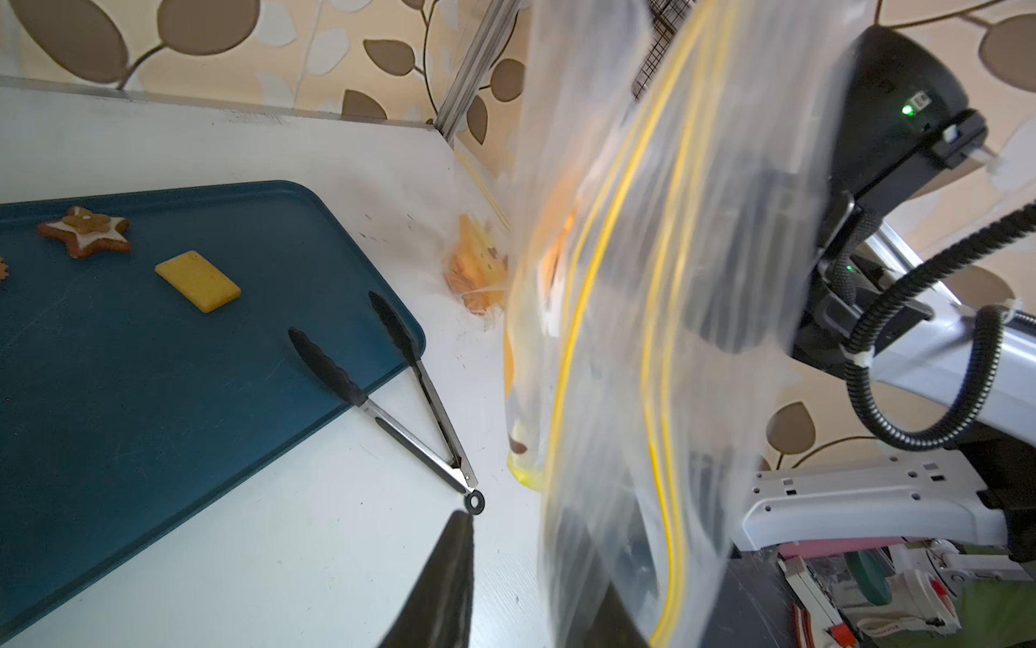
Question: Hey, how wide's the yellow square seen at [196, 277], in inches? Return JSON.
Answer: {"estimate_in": 1.3}

